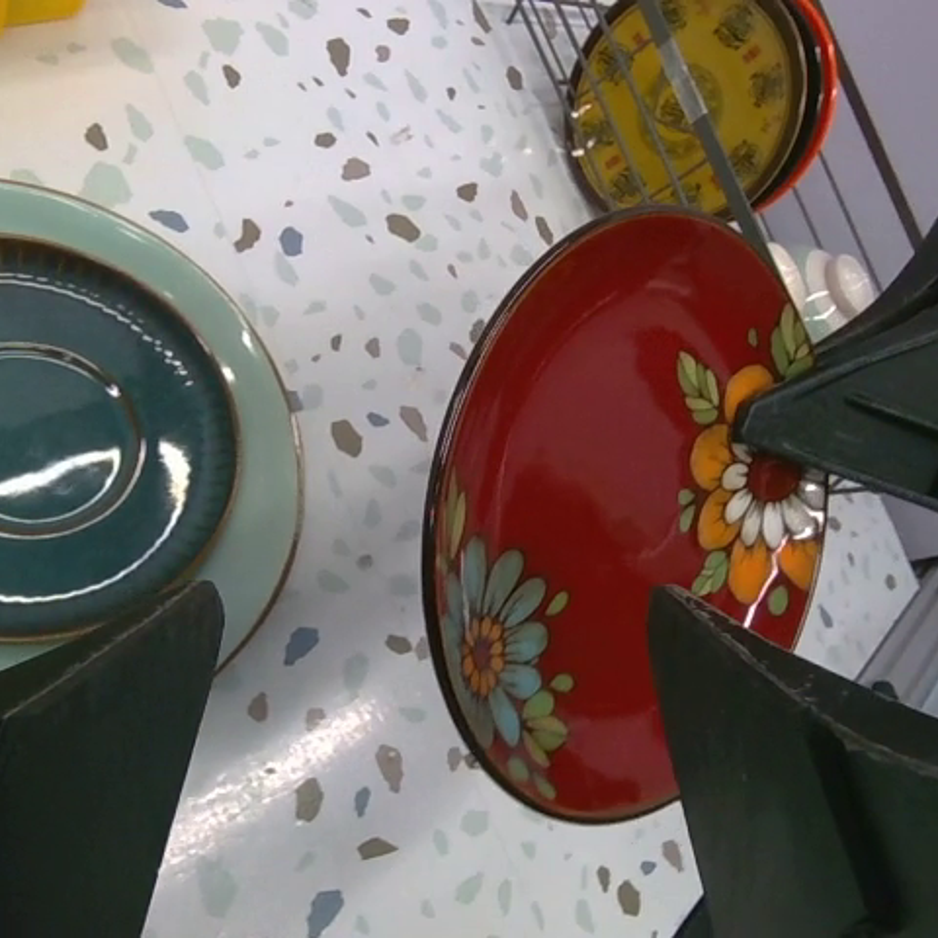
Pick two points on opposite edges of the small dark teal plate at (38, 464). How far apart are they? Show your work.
True span ≈ 13.8 cm
Edges: (37, 243), (37, 639)
Span in pixels = 639 − 243 = 396 px
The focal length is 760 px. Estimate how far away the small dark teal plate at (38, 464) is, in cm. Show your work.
Depth = focal length × true span / span in pixels = 760 × 13.8 / 396 = 26.5 cm
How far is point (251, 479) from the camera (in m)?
0.299
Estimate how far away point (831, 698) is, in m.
0.088
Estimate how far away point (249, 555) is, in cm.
29.0
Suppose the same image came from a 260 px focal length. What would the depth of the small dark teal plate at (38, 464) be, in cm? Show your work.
Depth = focal length × true span / span in pixels = 260 × 13.8 / 396 = 9.1 cm
